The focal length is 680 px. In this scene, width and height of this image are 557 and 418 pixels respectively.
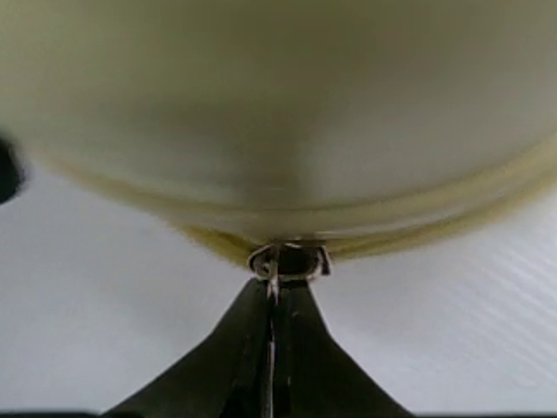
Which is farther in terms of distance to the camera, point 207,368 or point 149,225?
point 149,225

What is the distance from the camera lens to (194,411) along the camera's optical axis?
0.078 m

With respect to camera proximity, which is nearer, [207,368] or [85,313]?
[207,368]

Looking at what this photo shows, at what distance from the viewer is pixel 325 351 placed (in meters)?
0.099

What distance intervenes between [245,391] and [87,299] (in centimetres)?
19.3

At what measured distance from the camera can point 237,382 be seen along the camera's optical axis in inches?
3.47

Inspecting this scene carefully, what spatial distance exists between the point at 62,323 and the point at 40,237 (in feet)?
0.115

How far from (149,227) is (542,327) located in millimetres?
146

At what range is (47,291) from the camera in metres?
0.269

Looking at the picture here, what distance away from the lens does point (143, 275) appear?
26.0 cm

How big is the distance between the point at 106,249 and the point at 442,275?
0.127 m

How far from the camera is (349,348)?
24.1 cm

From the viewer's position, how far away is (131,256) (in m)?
0.262

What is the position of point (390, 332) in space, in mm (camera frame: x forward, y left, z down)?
(238, -39, 43)

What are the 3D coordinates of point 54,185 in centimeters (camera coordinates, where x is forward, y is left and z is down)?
(27.2, 8.8, -0.9)

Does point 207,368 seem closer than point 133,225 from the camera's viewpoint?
Yes

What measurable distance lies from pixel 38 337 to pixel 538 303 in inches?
7.35

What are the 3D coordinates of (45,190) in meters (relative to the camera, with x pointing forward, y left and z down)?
(0.272, 0.092, -0.007)

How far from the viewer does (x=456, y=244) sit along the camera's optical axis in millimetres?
234

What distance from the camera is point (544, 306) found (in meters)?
0.226
